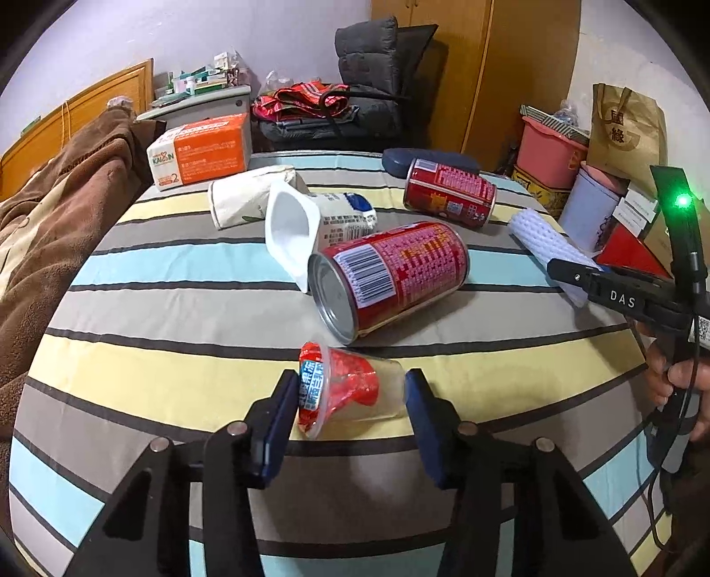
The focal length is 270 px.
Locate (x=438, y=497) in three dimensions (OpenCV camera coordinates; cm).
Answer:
(4.0, 8.7, 9.8)

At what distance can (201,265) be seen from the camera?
182 millimetres

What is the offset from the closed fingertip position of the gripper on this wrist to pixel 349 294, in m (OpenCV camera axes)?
(-0.001, -0.040, -0.015)

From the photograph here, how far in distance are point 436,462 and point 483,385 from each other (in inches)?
3.27

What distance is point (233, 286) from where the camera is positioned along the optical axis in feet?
0.56

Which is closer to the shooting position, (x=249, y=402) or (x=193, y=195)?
(x=249, y=402)

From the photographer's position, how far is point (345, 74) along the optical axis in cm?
74.5

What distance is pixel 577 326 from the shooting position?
17.0 centimetres

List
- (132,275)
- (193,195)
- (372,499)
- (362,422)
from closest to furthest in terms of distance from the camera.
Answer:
(372,499) < (362,422) < (132,275) < (193,195)

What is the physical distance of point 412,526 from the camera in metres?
0.09

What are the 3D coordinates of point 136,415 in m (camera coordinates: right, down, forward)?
(-0.117, 0.060, 0.105)

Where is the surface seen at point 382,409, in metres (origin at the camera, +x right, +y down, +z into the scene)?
(0.014, 0.046, 0.114)

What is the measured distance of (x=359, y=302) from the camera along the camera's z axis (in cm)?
11.7

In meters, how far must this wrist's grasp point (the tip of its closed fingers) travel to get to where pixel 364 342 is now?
0.03

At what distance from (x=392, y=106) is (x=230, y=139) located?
0.63 meters

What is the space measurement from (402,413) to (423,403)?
34mm

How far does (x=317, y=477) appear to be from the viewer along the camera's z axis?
4.03 inches

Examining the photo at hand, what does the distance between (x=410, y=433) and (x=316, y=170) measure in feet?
0.97

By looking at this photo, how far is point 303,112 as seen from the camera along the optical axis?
0.60 m

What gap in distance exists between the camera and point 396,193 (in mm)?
273

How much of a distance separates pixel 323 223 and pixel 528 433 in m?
0.16

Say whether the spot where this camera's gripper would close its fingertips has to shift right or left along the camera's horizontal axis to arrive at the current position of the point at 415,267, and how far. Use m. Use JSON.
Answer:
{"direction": "right", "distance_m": 0.032}

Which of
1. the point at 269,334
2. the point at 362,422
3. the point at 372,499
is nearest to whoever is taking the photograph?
the point at 372,499

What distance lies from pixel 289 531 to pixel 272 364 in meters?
0.09

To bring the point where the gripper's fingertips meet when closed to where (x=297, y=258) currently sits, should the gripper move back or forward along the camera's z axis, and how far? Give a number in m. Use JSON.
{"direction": "forward", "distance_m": 0.042}

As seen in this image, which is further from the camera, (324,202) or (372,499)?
(324,202)

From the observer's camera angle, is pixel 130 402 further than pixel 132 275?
No
